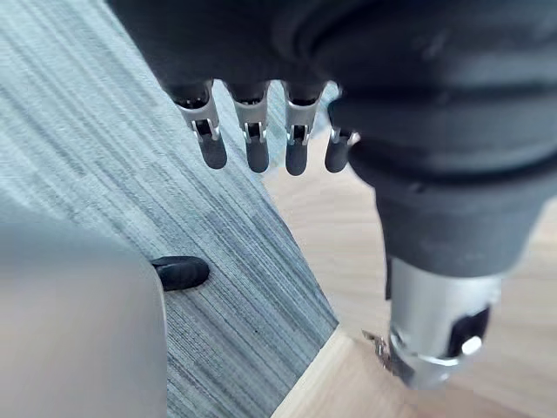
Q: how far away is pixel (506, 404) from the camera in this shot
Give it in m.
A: 0.341
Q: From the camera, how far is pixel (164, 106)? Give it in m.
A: 0.576
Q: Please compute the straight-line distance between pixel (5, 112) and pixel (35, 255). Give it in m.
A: 0.523
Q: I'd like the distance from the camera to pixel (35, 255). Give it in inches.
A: 5.7
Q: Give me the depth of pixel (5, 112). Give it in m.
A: 0.461
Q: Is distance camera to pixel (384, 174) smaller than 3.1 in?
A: yes
